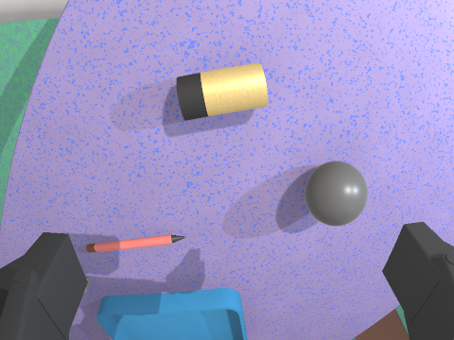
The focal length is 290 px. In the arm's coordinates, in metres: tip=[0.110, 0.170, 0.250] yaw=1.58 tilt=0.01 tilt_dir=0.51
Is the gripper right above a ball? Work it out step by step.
Ball: pixel (336, 193)
Where the gripper would land: (220, 107)
Offset right in the picture ~ 0.088 m
Offset up in the picture ~ -0.053 m
Picture right, in the arm's axes = (cos(yaw), sin(yaw)) = (cos(1.58), sin(1.58)) = (-0.009, 1.000)
Picture up, in the arm's axes = (-sin(yaw), cos(yaw)) = (-1.000, -0.009)
Move = offset right * picture right + offset up * picture up = 0.088 * (-0.009, 1.000) + (-0.053) * (-1.000, -0.009) = (0.052, 0.088) m
Goal = tip + move = (0.110, 0.170) + (0.052, 0.088) = (0.162, 0.258) m
Length of the move = sqrt(0.052**2 + 0.088**2) = 0.102 m
Lined up (within 0.02 m)? 0.102 >= 0.02, so no
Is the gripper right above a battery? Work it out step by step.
Battery: pixel (221, 91)
Where the gripper would land: (220, 107)
Offset right in the picture ~ -0.001 m
Offset up in the picture ~ 0.021 m
Picture right, in the arm's axes = (cos(yaw), sin(yaw)) = (cos(1.58), sin(1.58)) = (-0.009, 1.000)
Picture up, in the arm's axes = (-sin(yaw), cos(yaw)) = (-1.000, -0.009)
Move = offset right * picture right + offset up * picture up = -0.001 * (-0.009, 1.000) + 0.021 * (-1.000, -0.009) = (-0.021, -0.001) m
Goal = tip + move = (0.110, 0.170) + (-0.021, -0.001) = (0.089, 0.169) m
Length of the move = sqrt((-0.021)**2 + (-0.001)**2) = 0.021 m
Lined up (within 0.02 m)? 0.021 >= 0.02, so no
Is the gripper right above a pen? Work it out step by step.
Pen: pixel (133, 243)
Where the gripper would land: (220, 107)
Offset right in the picture ~ -0.090 m
Offset up in the picture ~ -0.138 m
Picture right, in the arm's axes = (cos(yaw), sin(yaw)) = (cos(1.58), sin(1.58)) = (-0.009, 1.000)
Picture up, in the arm's axes = (-sin(yaw), cos(yaw)) = (-1.000, -0.009)
Move = offset right * picture right + offset up * picture up = -0.090 * (-0.009, 1.000) + (-0.138) * (-1.000, -0.009) = (0.139, -0.089) m
Goal = tip + move = (0.110, 0.170) + (0.139, -0.089) = (0.249, 0.081) m
Length of the move = sqrt(0.139**2 + (-0.089)**2) = 0.165 m
Lined up (within 0.02 m)? 0.165 >= 0.02, so no
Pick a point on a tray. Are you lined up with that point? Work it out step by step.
Tray: pixel (174, 323)
Where the gripper would land: (220, 107)
Offset right in the picture ~ -0.064 m
Offset up in the picture ~ -0.304 m
Picture right, in the arm's axes = (cos(yaw), sin(yaw)) = (cos(1.58), sin(1.58)) = (-0.009, 1.000)
Picture up, in the arm's axes = (-sin(yaw), cos(yaw)) = (-1.000, -0.009)
Move = offset right * picture right + offset up * picture up = -0.064 * (-0.009, 1.000) + (-0.304) * (-1.000, -0.009) = (0.305, -0.061) m
Goal = tip + move = (0.110, 0.170) + (0.305, -0.061) = (0.415, 0.109) m
Length of the move = sqrt(0.305**2 + (-0.061)**2) = 0.311 m
Lined up (within 0.02 m)? 0.311 >= 0.02, so no
